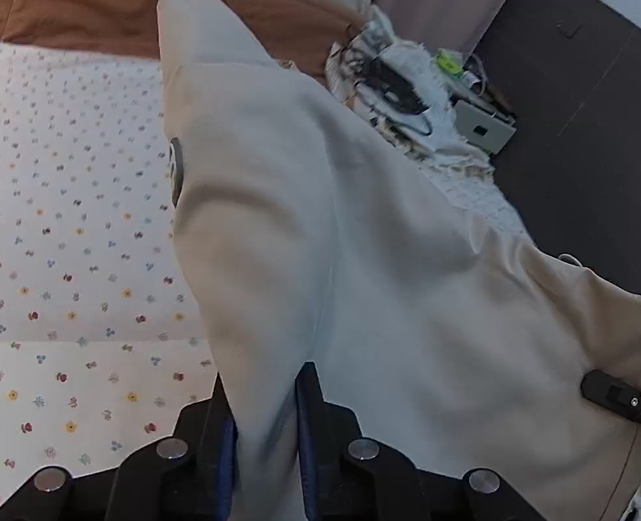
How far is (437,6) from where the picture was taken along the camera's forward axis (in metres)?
1.333

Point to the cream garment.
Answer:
(396, 254)

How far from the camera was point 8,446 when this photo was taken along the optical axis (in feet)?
0.541

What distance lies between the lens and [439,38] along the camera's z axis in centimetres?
147.0

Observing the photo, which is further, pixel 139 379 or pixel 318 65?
pixel 318 65

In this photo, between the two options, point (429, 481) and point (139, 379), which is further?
point (139, 379)

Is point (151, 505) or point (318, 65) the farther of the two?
point (318, 65)

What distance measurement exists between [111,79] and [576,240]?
4.981 feet

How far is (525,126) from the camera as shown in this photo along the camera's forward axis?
57.21 inches

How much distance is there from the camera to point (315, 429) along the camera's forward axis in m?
0.083

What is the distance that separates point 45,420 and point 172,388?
8.8cm

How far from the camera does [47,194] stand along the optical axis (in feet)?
0.931

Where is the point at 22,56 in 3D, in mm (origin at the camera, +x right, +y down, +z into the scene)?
(-402, -296, 391)

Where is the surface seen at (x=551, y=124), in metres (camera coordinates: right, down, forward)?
(0.941, -0.539, 1.349)

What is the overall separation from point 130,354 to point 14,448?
104 millimetres

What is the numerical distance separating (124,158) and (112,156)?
0.043ft

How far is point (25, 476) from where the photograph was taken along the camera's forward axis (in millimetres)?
162

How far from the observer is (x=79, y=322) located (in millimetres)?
236
